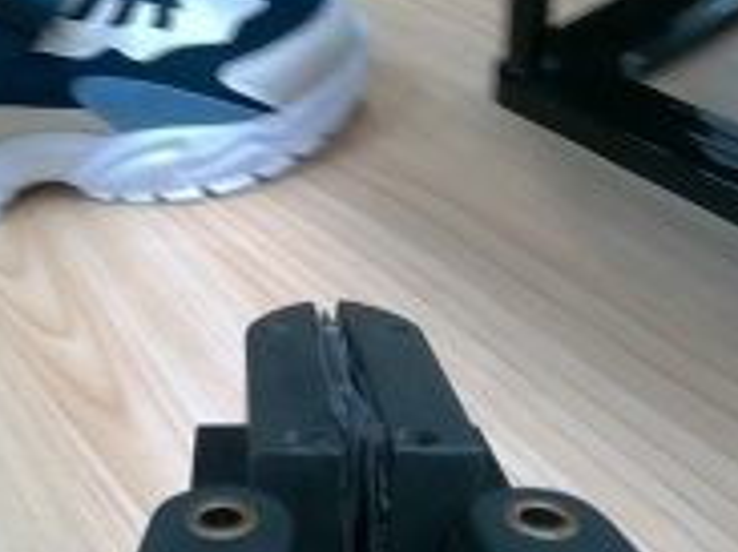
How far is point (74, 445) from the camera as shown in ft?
0.772

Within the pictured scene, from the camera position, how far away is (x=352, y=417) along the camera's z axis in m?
0.084

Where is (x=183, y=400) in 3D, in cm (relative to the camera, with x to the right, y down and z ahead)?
(-5.3, 3.6, 24.5)

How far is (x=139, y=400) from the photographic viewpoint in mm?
246

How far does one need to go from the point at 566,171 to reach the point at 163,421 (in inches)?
6.29

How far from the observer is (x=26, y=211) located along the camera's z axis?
318 mm

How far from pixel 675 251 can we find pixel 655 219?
0.016 metres

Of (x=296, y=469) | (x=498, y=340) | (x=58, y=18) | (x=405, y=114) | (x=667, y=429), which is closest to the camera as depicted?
(x=296, y=469)

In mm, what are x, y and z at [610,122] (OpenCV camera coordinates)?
(79, -50, 308)

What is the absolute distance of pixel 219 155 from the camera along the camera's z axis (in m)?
0.307

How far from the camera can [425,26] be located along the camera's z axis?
391 mm

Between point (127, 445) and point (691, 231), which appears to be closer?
point (127, 445)

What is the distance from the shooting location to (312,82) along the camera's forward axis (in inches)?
12.23

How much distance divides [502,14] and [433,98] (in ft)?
0.229

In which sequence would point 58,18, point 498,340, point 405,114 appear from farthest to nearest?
point 405,114 > point 58,18 > point 498,340

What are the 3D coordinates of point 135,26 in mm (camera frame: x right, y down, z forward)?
(-79, -84, 290)

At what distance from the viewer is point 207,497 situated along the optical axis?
70mm

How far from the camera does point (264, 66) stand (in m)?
0.302

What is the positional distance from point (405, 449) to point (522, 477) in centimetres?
15.2

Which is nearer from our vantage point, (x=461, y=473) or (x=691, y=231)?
(x=461, y=473)

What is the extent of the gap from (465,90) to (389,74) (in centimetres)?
3.4

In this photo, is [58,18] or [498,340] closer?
[498,340]

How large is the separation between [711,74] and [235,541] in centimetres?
32.1
